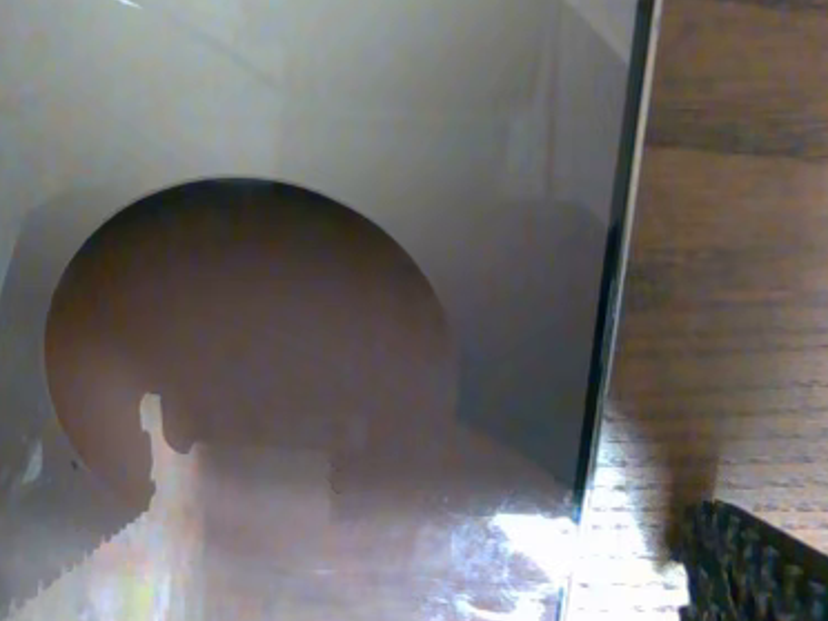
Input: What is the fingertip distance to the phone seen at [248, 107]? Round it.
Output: 6 cm
